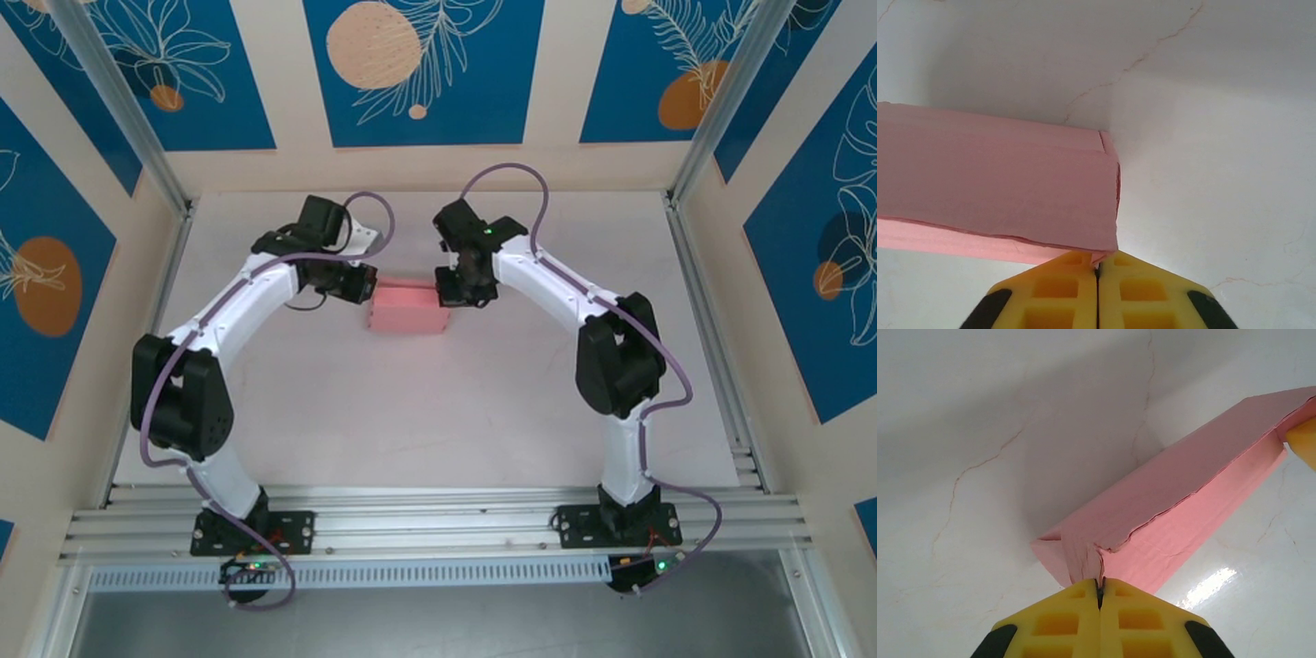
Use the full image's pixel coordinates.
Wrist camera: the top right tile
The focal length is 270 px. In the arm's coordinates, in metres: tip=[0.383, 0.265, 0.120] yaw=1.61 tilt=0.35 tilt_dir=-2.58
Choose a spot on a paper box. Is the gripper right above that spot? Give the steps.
Paper box: pixel (994, 192)
Spot straight below the gripper: (1124, 188)
Offset right in the picture ≈ -0.035 m
Offset up in the picture ≈ 0.024 m
Picture right, in the arm's axes = (cos(yaw), sin(yaw)) = (cos(1.61), sin(1.61)) = (-0.039, 0.999)
Picture up, in the arm's axes = (-sin(yaw), cos(yaw)) = (-0.999, -0.039)
Move = offset right · picture right + offset up · picture up = -0.035 · (-0.039, 0.999) + 0.024 · (-0.999, -0.039) = (-0.023, -0.036) m
Target = tip + move = (0.383, 0.265) + (-0.023, -0.036) = (0.360, 0.229) m
Length of the move = √((-0.023)² + (-0.036)²) = 0.043 m
Lined up (within 0.02 m)? 0.043 ≥ 0.02, so no
